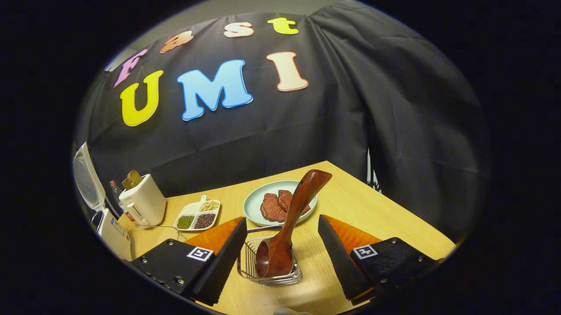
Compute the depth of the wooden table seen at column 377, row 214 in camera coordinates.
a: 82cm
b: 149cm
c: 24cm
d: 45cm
c: 24cm
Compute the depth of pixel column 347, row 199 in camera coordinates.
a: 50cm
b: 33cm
b: 33cm
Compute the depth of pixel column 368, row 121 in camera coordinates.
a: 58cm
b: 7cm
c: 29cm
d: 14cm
a: 58cm
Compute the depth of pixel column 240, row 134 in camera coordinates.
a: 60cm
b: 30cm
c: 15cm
a: 60cm
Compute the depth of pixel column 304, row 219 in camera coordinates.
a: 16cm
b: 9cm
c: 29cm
c: 29cm
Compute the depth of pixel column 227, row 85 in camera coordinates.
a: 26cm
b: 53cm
b: 53cm
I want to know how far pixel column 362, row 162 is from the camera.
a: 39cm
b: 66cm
b: 66cm
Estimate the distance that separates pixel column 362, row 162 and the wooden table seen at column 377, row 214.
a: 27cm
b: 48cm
b: 48cm
